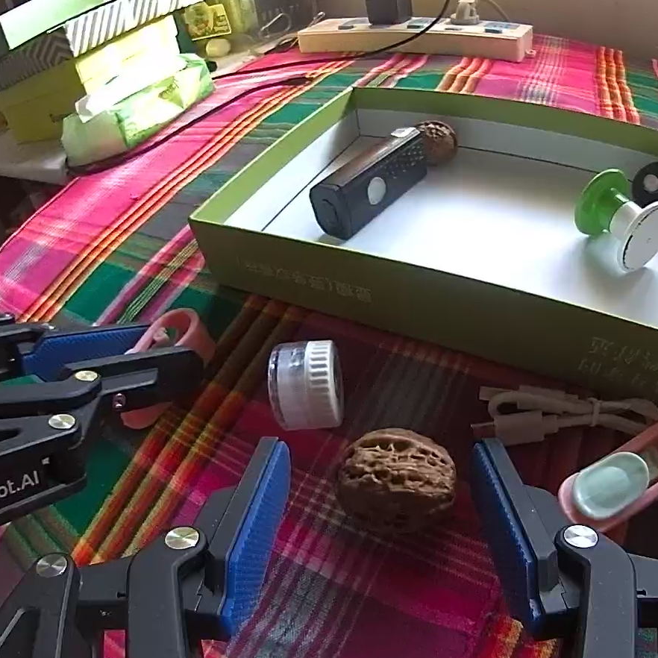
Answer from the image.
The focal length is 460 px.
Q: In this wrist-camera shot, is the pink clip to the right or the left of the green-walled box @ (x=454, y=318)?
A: left
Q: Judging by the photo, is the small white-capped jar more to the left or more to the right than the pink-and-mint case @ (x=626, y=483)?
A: left
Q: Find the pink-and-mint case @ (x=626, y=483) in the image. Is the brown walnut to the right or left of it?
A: left
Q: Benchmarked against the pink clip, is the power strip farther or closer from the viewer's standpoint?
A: farther
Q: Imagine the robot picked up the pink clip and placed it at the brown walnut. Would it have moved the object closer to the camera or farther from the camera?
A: closer
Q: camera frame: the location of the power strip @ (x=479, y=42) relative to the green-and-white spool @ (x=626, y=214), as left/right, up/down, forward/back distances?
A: left by 0.0 inches, up by 9.0 inches and forward by 8.1 inches
